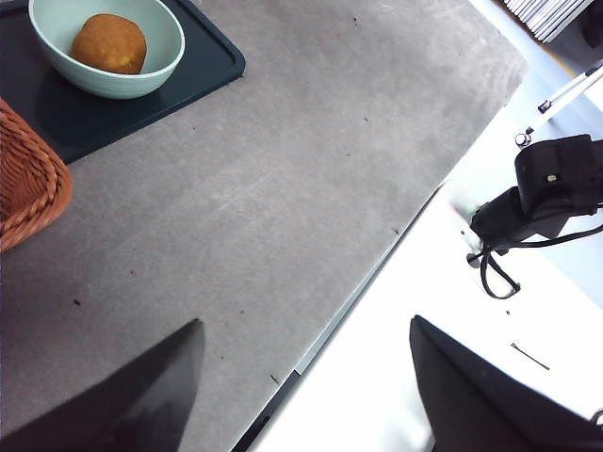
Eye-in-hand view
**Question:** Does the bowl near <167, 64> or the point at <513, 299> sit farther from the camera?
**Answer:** point at <513, 299>

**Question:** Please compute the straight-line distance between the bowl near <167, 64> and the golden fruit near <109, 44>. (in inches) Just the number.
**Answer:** 1.9

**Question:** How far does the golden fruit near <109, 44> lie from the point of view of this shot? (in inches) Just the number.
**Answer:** 14.3

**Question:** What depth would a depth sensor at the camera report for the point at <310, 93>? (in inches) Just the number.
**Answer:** 20.7

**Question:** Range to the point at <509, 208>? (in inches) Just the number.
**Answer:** 19.1

